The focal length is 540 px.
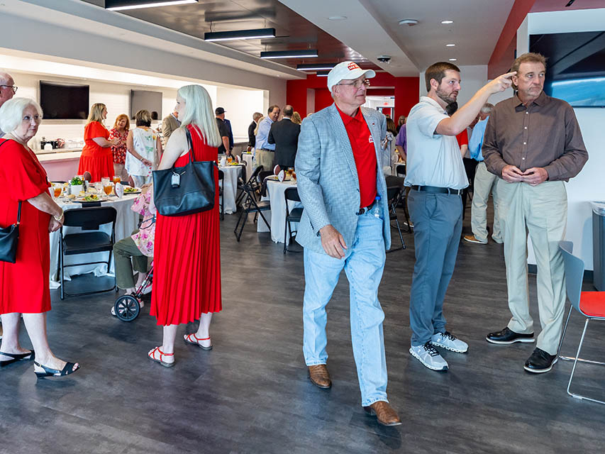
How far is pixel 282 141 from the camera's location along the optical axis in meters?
8.24

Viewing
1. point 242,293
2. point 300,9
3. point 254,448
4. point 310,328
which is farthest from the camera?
point 300,9

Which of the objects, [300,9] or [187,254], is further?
[300,9]

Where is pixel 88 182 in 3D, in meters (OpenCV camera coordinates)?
(-2.16, -0.45, 5.60)

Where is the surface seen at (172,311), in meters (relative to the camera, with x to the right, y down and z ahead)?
(-0.79, 0.51, 3.35)

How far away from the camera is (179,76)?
42.0ft

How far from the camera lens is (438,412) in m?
2.74

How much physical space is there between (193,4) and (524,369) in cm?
762

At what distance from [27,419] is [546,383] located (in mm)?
2801

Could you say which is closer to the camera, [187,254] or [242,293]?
[187,254]

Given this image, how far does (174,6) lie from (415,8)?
3890 mm

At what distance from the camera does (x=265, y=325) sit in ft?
13.3

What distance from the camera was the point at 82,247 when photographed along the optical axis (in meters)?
4.69

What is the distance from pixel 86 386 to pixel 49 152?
809 centimetres

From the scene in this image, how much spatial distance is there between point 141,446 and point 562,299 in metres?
2.51

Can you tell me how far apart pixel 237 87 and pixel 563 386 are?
580 inches

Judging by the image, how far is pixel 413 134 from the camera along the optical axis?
3.20m

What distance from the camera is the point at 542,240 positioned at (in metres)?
3.29

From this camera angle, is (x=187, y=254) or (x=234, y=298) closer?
(x=187, y=254)

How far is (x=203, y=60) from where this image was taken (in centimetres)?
1382

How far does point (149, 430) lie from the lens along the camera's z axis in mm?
2647

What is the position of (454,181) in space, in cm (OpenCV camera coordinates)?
(90, -27, 313)

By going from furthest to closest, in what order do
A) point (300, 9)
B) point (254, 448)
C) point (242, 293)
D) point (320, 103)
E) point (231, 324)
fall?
point (320, 103)
point (300, 9)
point (242, 293)
point (231, 324)
point (254, 448)
